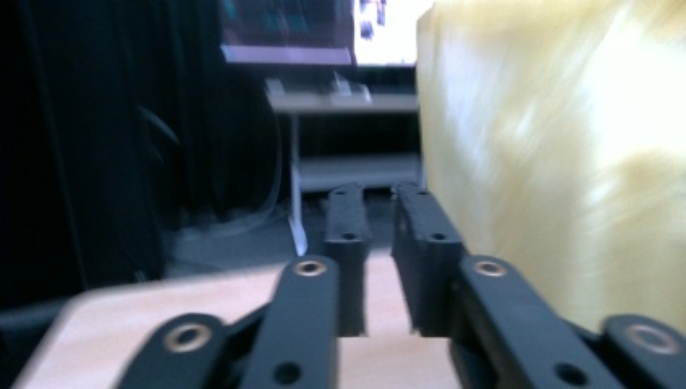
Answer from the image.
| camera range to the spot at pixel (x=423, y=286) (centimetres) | 8.0 |
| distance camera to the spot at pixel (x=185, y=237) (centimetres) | 185.5 |
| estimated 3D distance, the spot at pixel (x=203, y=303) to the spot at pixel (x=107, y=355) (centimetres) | 10.3 |
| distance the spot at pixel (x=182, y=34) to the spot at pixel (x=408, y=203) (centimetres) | 197.3 |
